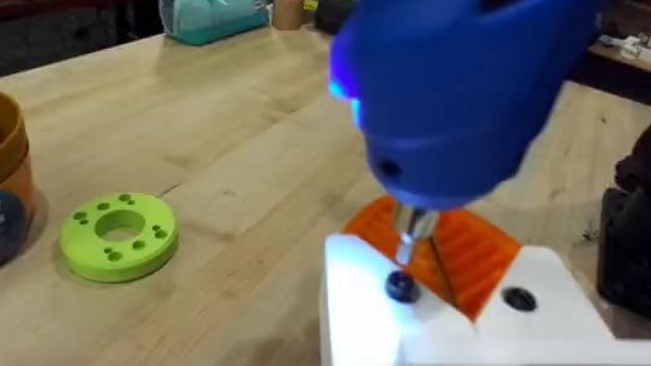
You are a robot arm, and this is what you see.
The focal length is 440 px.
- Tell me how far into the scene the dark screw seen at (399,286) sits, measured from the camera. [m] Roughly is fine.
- about 0.09 metres
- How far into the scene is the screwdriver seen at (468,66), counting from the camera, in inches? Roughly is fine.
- about 3 inches
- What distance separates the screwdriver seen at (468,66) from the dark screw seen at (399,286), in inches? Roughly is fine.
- about 2 inches
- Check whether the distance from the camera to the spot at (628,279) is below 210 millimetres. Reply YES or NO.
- NO
